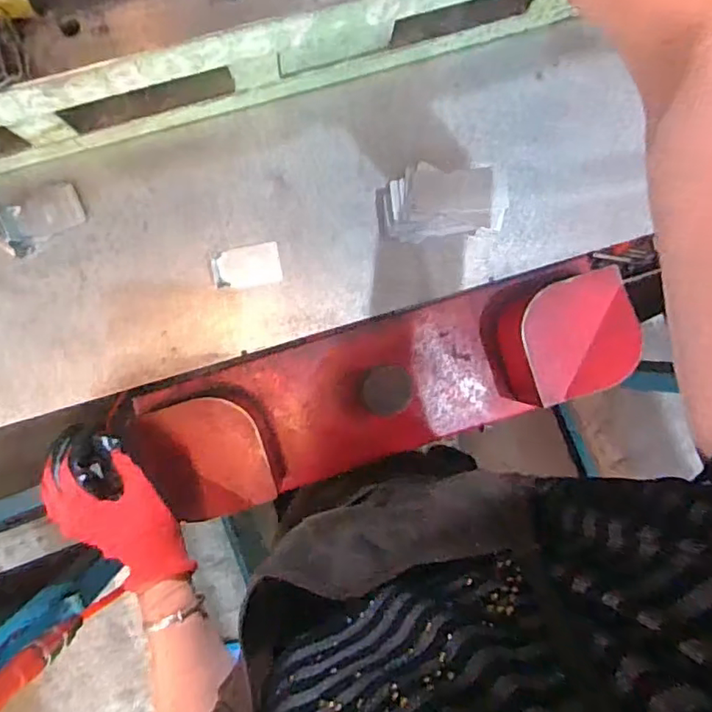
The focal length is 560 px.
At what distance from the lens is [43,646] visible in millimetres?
438

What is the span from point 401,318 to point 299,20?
0.33 meters

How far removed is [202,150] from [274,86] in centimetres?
8.9

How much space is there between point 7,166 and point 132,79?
165 millimetres

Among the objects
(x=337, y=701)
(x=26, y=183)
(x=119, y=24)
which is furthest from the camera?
(x=26, y=183)

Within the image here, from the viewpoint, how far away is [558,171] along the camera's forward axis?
551 mm

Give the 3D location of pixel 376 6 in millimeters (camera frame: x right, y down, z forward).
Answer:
(15, -264, 425)

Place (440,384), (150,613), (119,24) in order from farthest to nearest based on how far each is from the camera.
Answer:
(440,384), (150,613), (119,24)

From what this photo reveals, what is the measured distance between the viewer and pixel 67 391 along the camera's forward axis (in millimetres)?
522

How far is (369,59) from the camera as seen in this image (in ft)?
1.68

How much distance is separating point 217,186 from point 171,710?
443mm

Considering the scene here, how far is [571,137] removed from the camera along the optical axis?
0.55 m

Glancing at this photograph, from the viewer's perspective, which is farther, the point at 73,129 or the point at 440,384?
the point at 440,384

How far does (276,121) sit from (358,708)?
1.565ft

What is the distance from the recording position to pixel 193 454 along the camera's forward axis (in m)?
0.56

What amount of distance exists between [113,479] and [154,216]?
240mm

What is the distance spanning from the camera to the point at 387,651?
257mm

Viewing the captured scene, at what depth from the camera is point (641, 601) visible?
7.70 inches

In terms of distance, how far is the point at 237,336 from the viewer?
1.750ft

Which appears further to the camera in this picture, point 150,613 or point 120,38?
point 150,613

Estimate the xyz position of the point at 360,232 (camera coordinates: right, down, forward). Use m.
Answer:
(0.005, -0.118, 0.539)

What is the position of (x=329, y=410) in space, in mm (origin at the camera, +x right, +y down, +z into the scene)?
(-30, 62, 649)

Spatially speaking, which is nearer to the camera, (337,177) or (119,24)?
(119,24)
